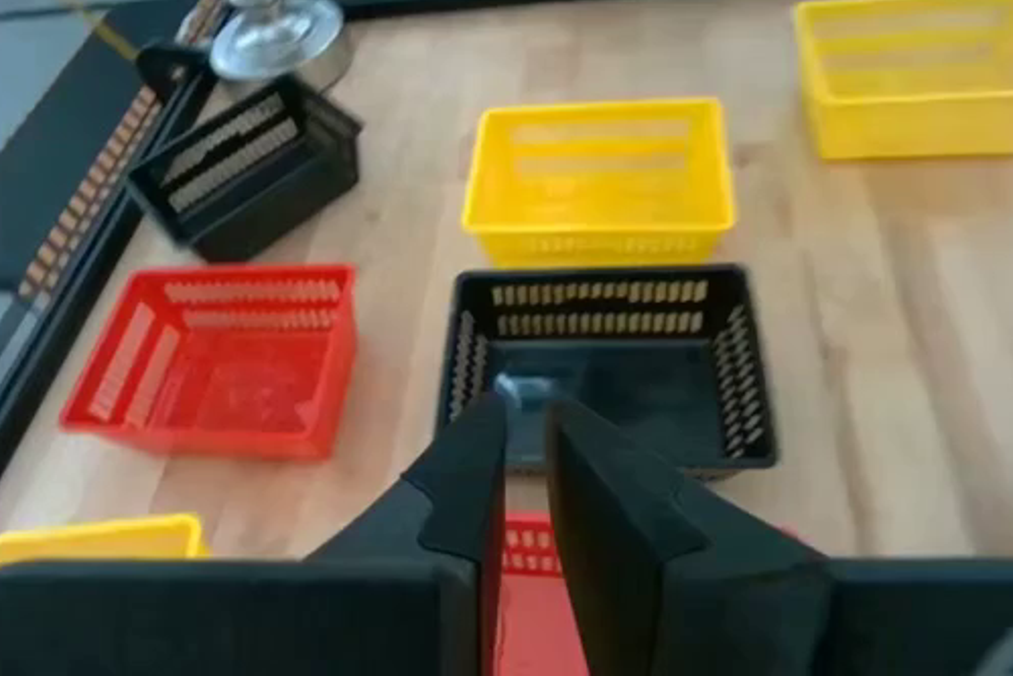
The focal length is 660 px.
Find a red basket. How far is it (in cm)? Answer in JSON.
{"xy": [216, 374], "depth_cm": 42.5}
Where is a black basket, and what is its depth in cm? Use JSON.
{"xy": [630, 340], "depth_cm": 38.2}
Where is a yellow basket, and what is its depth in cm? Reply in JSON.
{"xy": [951, 74], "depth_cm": 46.2}
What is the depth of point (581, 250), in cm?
38.2
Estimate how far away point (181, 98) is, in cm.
59.6
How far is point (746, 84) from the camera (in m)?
0.500
